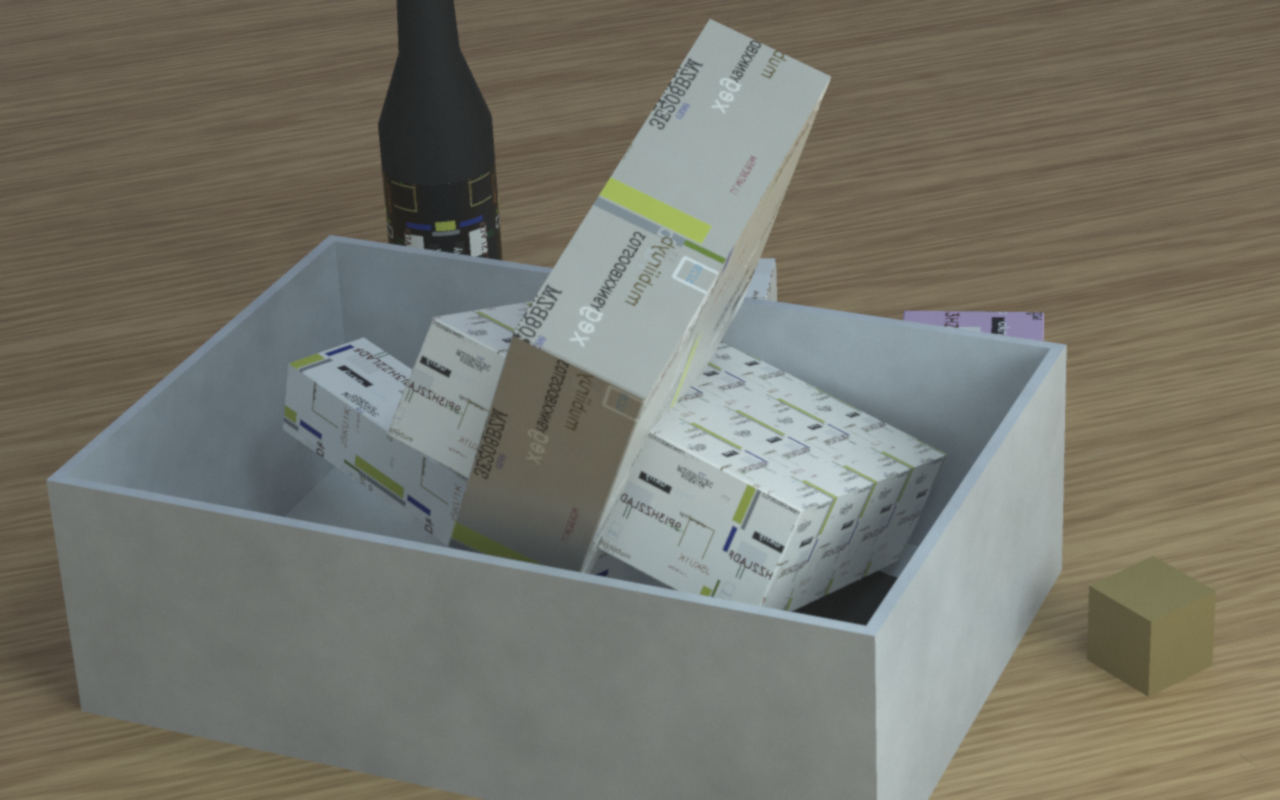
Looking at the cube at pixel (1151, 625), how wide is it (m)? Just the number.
0.05
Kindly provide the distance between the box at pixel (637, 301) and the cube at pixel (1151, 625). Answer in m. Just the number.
0.30
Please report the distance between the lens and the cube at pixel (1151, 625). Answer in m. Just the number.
1.38
